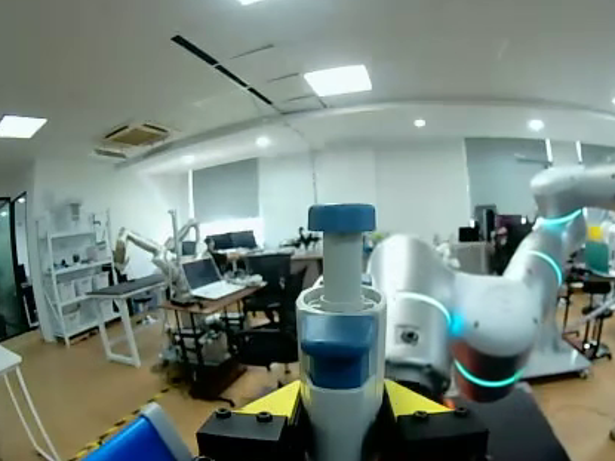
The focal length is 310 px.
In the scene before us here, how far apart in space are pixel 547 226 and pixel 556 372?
187.5 cm

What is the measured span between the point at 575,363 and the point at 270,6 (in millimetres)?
3242

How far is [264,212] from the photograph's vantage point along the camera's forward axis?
5.769 m

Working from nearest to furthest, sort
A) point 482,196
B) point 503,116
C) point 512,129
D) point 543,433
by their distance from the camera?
point 543,433 < point 503,116 < point 512,129 < point 482,196

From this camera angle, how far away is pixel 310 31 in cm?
205.2

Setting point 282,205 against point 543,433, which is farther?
point 282,205

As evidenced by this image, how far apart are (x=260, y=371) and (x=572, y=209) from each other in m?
2.488

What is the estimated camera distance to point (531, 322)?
9.87 inches

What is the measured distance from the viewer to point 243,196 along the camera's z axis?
588.3 cm

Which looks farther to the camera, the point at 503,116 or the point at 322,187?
the point at 322,187

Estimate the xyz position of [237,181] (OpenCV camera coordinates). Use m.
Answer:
(-1.338, -0.949, 5.908)

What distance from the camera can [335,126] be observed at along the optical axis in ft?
13.999

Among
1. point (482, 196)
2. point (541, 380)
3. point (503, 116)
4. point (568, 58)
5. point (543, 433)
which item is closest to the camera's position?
point (543, 433)

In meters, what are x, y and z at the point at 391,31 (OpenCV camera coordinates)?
(0.597, -1.560, 2.025)

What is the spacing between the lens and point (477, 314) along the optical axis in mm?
281

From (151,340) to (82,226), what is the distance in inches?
83.78

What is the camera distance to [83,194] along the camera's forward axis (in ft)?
13.094

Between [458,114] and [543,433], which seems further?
[458,114]

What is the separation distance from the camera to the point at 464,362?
11.53 inches

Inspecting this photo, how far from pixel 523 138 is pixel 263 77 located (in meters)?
4.473

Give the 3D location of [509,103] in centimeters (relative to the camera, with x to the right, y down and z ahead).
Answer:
(239.1, -165.3, 306.2)

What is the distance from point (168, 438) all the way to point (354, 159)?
5.275 m

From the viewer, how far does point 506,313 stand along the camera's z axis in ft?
0.869
